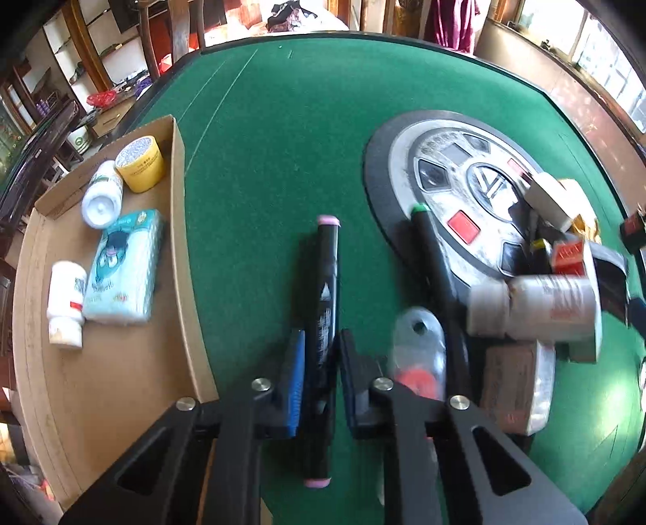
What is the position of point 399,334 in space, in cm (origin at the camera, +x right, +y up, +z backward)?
(3.8, -3.0, -11.5)

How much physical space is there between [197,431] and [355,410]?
0.050 m

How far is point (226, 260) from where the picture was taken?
0.474ft

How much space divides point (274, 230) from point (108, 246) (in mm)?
117

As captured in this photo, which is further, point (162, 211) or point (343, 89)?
point (343, 89)

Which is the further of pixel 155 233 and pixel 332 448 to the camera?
pixel 155 233

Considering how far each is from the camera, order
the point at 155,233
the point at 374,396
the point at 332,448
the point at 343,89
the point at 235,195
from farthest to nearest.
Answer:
the point at 343,89 → the point at 235,195 → the point at 155,233 → the point at 332,448 → the point at 374,396

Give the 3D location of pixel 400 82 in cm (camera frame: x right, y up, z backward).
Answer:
(9.6, 23.1, -22.6)

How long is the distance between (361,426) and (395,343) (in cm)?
5.7

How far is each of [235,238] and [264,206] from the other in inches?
1.12

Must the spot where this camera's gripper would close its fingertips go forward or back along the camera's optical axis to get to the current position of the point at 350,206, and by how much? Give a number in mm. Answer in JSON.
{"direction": "forward", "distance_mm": 26}

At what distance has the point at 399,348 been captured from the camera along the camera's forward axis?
11.2 cm

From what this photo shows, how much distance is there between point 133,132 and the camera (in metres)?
0.141

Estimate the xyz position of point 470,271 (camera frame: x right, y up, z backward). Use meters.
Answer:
(0.095, 0.001, -0.138)

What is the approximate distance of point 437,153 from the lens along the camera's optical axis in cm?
17.5

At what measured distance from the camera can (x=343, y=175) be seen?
166 millimetres

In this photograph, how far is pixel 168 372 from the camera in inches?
4.47

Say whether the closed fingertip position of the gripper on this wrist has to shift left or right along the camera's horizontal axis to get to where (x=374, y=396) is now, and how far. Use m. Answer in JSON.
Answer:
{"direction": "right", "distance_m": 0.018}

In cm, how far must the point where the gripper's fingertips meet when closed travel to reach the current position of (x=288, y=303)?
2.6

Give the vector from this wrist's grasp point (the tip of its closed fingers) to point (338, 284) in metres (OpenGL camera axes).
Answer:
(0.009, 0.029, 0.000)

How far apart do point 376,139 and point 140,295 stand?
204mm

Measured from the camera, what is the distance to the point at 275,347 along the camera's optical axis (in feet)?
0.414

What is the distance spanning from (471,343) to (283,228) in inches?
5.27

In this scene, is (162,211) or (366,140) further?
(366,140)

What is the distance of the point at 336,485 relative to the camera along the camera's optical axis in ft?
0.319

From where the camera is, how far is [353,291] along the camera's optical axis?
13.7cm

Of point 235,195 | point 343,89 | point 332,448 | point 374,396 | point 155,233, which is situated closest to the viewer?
point 374,396
